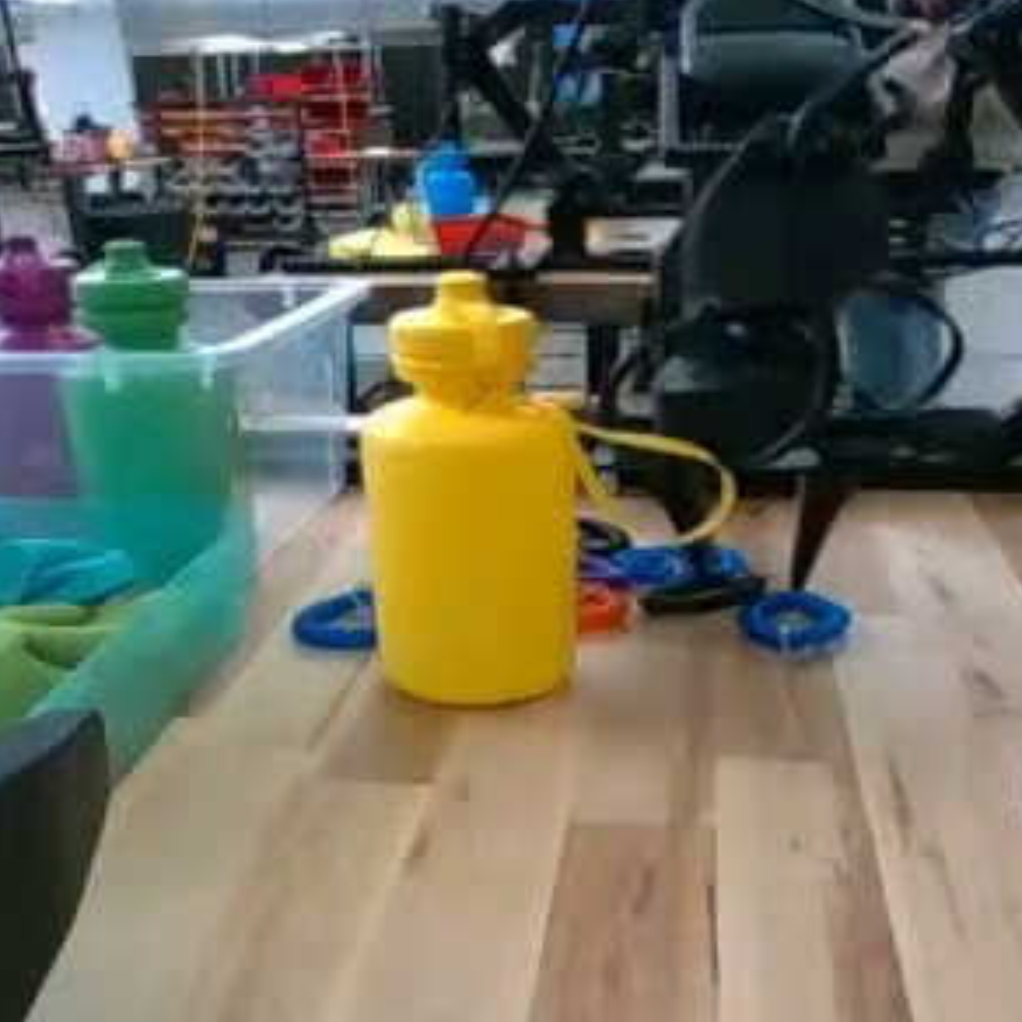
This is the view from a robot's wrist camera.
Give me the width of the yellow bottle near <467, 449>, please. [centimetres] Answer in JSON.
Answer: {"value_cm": 8.8}
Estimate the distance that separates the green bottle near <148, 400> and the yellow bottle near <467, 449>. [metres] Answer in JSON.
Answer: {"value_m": 0.208}
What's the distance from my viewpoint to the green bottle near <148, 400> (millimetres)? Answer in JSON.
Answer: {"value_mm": 572}
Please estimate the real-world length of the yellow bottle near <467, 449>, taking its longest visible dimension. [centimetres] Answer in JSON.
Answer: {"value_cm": 18.1}
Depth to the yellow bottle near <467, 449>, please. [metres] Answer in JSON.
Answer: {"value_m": 0.445}
